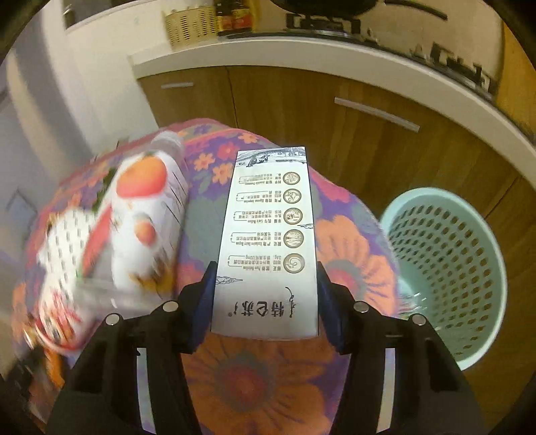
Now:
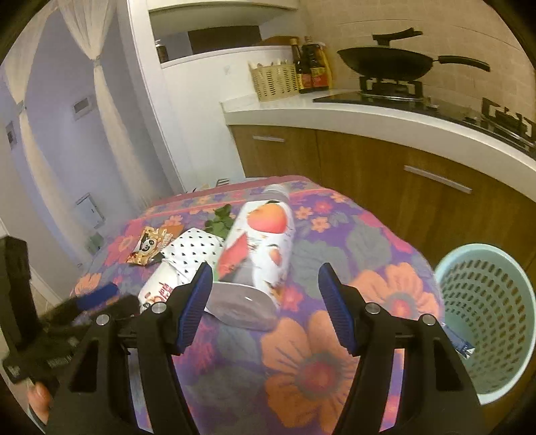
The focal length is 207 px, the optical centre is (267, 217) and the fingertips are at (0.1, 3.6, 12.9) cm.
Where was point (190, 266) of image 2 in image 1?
[66, 260]
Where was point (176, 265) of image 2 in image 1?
[52, 264]
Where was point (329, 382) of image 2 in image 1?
[256, 390]
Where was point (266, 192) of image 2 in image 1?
[152, 144]
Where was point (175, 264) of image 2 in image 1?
[50, 263]
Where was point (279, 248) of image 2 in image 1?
[152, 217]
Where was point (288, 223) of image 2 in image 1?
[170, 180]
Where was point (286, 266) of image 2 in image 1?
[169, 240]
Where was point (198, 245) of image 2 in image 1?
[74, 230]
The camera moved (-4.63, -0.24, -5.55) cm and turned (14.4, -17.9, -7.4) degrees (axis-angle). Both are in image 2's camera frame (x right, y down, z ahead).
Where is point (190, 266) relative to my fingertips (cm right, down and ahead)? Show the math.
In image 1: (66, 260)
Lens distortion: too large to triangulate
Estimated depth ≈ 18.3 cm
Right of the camera ≈ -7.3 cm
Down from the camera ≈ 4.6 cm
Offset = (right, down, depth) - fingertips = (-7.3, 4.6, 18.3) - (0.1, 3.6, 12.9) = (-7.4, 1.0, 5.4) cm
Is that point where the fingertips would close? no
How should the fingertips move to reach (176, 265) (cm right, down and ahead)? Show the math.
In image 1: (52, 264)
Lens distortion: too large to triangulate
Estimated depth ≈ 17.6 cm
Right of the camera ≈ -8.5 cm
Down from the camera ≈ 4.5 cm
Offset = (right, down, depth) - fingertips = (-8.5, 4.5, 17.6) - (0.1, 3.6, 12.9) = (-8.6, 0.9, 4.7) cm
Is that point where the fingertips would close? no
